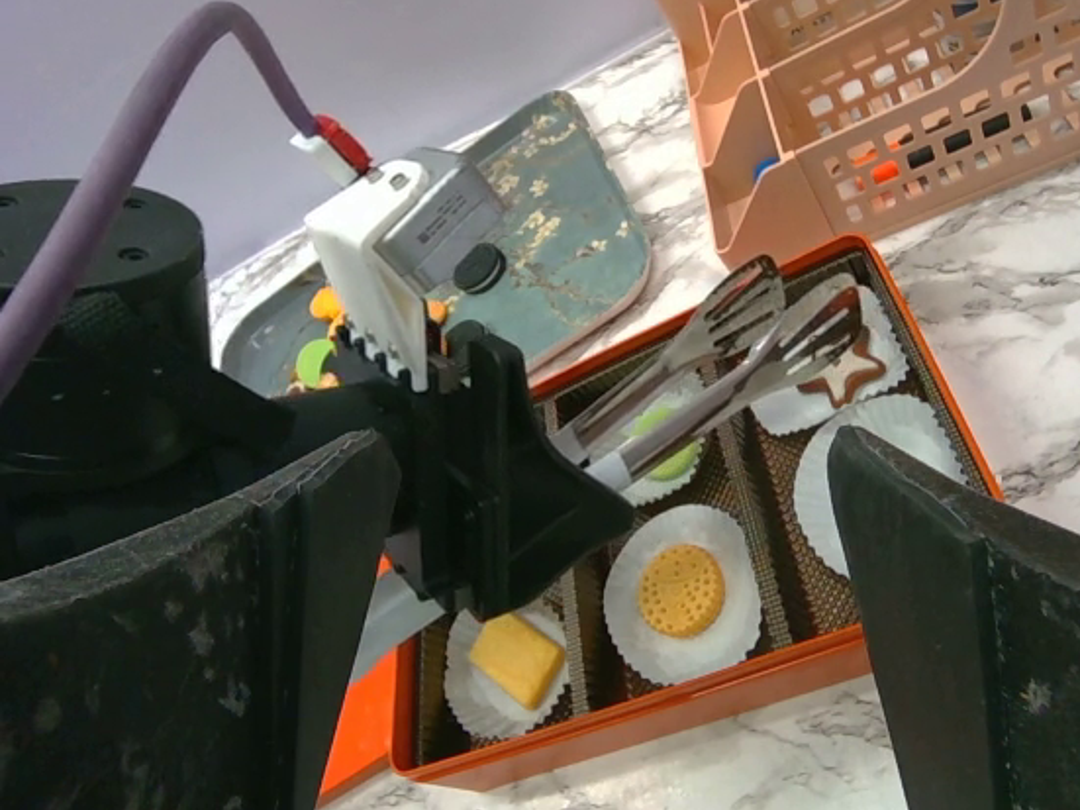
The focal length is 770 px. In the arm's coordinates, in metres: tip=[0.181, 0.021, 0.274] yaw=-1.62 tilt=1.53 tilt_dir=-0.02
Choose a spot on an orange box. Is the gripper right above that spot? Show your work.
Orange box: at (826, 659)
Spot straight below the gripper: (921, 711)
Error right in the picture ≈ -0.028 m
Error up in the picture ≈ 0.017 m
Picture right, in the arm's axes = (cos(yaw), sin(yaw)) = (cos(-1.62), sin(-1.62)) = (-0.049, -0.999)
Picture up, in the arm's axes = (-sin(yaw), cos(yaw)) = (0.999, -0.049)
Move = error right * picture right + error up * picture up = -0.028 * (-0.049, -0.999) + 0.017 * (0.999, -0.049) = (0.018, 0.027) m
New position = tip + move = (0.181, 0.021) + (0.018, 0.027) = (0.199, 0.048) m
Length of the move = sqrt(0.018^2 + 0.027^2) = 0.032 m
Lined up (within 0.02 m)? 0.032 >= 0.02, so no
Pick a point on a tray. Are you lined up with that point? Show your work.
Tray: at (612, 708)
Spot straight below the gripper: (921, 711)
Error right in the picture ≈ -0.125 m
Error up in the picture ≈ 0.006 m
Picture right, in the arm's axes = (cos(yaw), sin(yaw)) = (cos(-1.62), sin(-1.62)) = (-0.049, -0.999)
Picture up, in the arm's axes = (-sin(yaw), cos(yaw)) = (0.999, -0.049)
Move = error right * picture right + error up * picture up = -0.125 * (-0.049, -0.999) + 0.006 * (0.999, -0.049) = (0.012, 0.125) m
New position = tip + move = (0.181, 0.021) + (0.012, 0.125) = (0.193, 0.146) m
Length of the move = sqrt(0.012^2 + 0.125^2) = 0.126 m
Lined up (within 0.02 m)? 0.126 >= 0.02, so no
